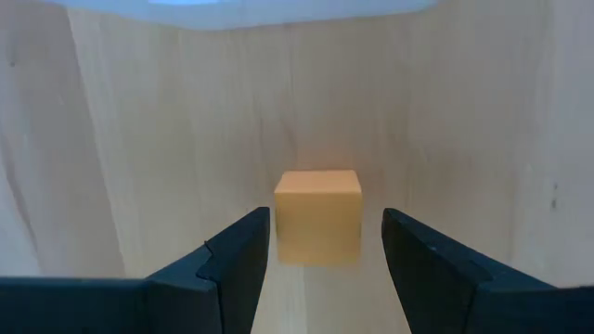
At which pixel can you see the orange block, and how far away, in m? [316, 215], 0.10 m
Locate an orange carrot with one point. There isn't an orange carrot in this view.
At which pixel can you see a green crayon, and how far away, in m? I can't see the green crayon here.
